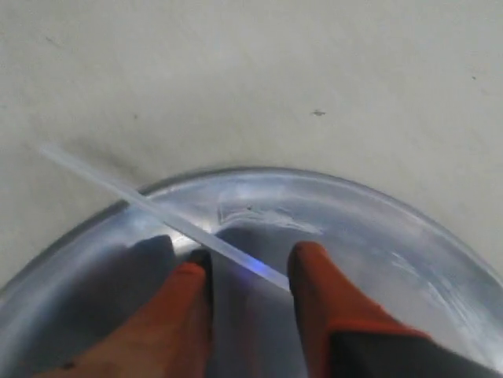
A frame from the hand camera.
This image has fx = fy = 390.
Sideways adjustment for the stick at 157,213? Left: 3.9 centimeters
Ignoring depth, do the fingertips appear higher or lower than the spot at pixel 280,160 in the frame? Lower
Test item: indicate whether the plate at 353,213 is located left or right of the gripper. Right
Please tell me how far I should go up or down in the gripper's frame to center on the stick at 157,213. Up: 0.3 centimeters
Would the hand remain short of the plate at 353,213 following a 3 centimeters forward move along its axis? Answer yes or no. Yes
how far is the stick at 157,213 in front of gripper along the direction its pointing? About 4.2 centimeters
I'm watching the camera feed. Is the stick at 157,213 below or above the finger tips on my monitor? Above
